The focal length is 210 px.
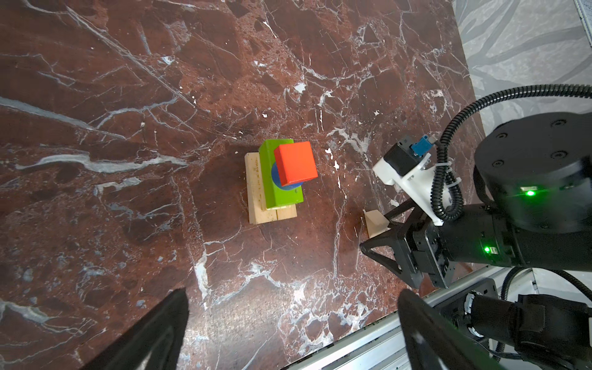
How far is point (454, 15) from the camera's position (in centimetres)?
60.7

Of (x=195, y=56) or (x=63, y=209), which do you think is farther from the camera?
(x=195, y=56)

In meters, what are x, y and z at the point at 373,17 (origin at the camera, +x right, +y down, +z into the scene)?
(0.166, -0.326, 0.432)

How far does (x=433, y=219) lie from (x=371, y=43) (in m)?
0.352

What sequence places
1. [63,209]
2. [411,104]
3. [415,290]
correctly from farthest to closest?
1. [411,104]
2. [415,290]
3. [63,209]

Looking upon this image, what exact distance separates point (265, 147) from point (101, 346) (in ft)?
0.708

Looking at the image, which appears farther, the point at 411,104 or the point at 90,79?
the point at 411,104

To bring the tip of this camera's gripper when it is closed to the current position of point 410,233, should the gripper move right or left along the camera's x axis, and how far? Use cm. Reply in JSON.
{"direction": "right", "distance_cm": 12.9}

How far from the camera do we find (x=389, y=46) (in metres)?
0.438

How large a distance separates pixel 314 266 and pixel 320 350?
0.095 meters

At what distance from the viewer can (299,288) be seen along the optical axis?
0.863 feet

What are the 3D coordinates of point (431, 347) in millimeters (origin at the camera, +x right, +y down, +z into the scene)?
(48, 53, 72)

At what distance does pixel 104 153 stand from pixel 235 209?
5.36 inches

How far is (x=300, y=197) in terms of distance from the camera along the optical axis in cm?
20.4

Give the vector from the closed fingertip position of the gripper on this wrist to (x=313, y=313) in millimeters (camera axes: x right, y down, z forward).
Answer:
(25, 104, 172)

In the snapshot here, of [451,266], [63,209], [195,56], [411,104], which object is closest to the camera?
[63,209]

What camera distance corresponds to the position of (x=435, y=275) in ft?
0.725

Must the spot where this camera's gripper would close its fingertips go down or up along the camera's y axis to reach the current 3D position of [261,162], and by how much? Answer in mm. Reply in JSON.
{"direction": "up", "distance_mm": 72}

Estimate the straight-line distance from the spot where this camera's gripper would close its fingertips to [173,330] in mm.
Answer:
50

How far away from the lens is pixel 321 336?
10.43 inches

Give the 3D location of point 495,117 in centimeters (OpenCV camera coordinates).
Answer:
(57.0, -17.7, 58.5)

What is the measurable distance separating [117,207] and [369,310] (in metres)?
0.335

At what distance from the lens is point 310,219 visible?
0.287m

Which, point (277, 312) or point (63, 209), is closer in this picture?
point (63, 209)

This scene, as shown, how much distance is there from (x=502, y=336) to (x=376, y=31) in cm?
55.6

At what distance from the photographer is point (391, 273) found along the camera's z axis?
33.3cm

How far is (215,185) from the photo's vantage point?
241 mm
